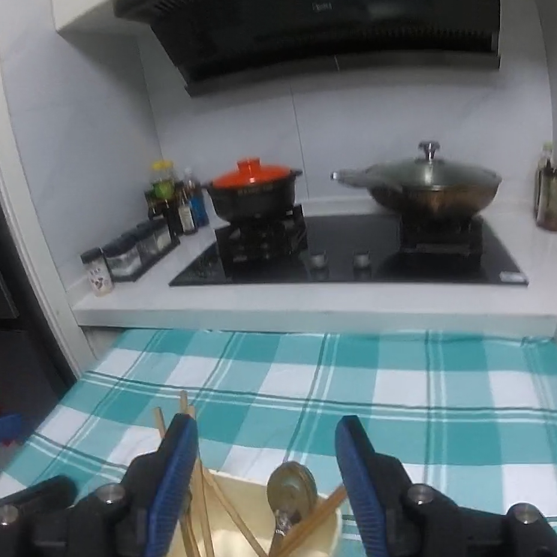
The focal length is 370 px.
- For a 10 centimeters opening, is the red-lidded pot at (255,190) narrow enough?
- No.
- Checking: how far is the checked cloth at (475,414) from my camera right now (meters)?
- 0.424 meters or so.
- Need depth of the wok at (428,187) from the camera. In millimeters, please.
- The camera is 602 millimeters from the wok at (428,187).
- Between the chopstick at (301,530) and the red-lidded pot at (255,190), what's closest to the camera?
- The chopstick is nearer the lens.
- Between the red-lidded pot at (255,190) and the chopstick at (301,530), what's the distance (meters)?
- I'd say 0.703 meters.
